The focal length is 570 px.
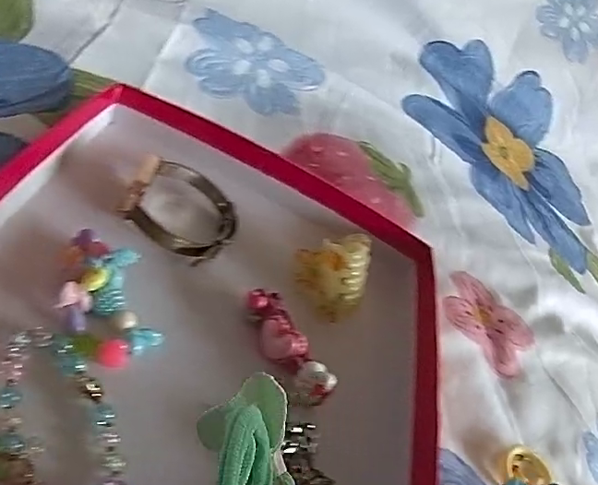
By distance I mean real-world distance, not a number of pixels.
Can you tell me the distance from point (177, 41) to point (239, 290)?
0.22 meters

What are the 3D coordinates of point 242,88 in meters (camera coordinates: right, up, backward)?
(-0.039, 0.117, -0.418)

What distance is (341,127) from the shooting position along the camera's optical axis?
44.0cm

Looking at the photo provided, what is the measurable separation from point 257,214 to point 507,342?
0.610 ft

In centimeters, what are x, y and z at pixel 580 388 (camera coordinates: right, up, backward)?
(21.4, -9.5, -38.1)

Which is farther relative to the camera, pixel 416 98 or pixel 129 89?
pixel 416 98

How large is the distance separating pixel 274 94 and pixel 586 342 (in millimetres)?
317

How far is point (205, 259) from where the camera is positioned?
10.63 inches

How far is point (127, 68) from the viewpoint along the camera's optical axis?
357mm

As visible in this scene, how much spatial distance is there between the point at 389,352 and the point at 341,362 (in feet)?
0.11

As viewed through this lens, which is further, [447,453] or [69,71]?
[69,71]

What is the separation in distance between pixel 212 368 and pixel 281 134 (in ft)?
0.73

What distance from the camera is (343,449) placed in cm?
22.8

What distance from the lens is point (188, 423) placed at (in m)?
0.20

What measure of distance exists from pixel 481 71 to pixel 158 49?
0.36 m

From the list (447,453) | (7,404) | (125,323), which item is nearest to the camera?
(7,404)

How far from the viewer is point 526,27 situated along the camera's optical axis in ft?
1.92

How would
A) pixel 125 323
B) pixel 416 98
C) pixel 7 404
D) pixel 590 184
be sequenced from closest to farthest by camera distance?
pixel 7 404 < pixel 125 323 < pixel 416 98 < pixel 590 184

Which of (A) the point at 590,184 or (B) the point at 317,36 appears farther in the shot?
(A) the point at 590,184

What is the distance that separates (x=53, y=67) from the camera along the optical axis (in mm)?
313

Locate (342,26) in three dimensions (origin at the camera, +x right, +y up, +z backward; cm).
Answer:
(4.6, 21.0, -52.2)

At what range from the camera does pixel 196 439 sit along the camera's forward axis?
197 millimetres

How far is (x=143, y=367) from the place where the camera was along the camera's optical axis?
21.0 centimetres
